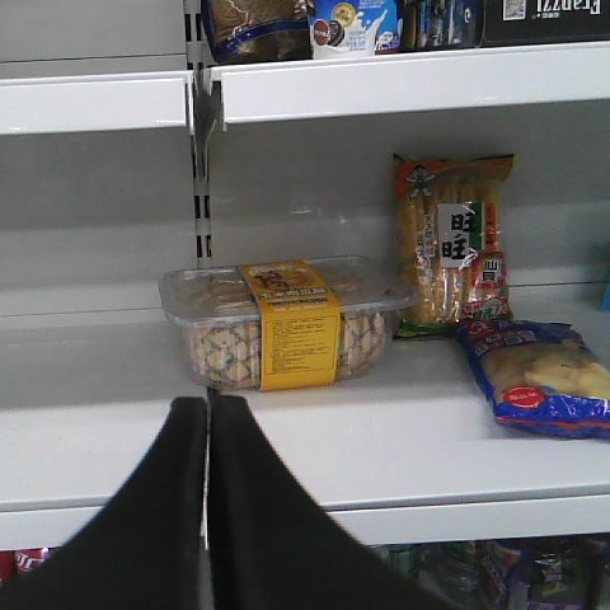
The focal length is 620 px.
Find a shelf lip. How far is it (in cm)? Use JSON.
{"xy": [539, 73], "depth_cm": 34.4}
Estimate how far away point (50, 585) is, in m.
0.060
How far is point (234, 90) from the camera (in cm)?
34.0
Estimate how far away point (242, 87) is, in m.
0.340
